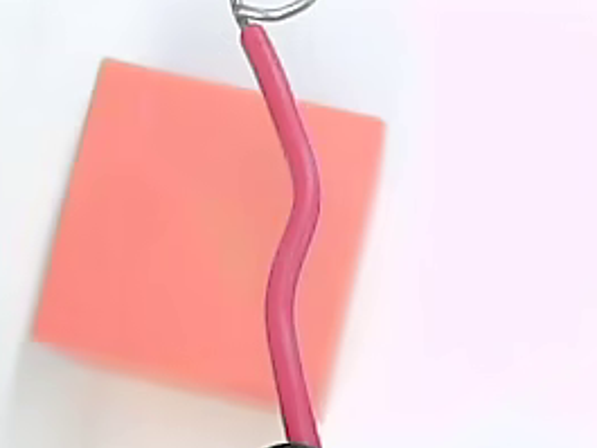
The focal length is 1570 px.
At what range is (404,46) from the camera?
1.003ft

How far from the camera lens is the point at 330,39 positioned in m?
0.306

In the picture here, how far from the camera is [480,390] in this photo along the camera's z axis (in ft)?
0.970

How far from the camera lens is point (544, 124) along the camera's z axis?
303 millimetres

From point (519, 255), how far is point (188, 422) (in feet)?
0.235

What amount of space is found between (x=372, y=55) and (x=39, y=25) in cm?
6.8

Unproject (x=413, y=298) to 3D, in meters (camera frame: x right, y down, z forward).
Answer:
(0.022, 0.014, 0.298)

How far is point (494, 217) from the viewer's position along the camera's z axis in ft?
0.986

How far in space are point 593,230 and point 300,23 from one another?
0.231ft

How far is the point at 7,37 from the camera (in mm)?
307

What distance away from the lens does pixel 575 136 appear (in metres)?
0.303

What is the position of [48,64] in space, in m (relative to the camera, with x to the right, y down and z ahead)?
(-0.051, -0.032, 0.306)

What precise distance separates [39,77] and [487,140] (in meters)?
0.090

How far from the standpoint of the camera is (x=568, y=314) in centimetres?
29.8

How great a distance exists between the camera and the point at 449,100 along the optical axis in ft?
0.998

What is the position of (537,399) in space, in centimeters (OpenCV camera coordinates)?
(4.5, 3.4, 29.5)
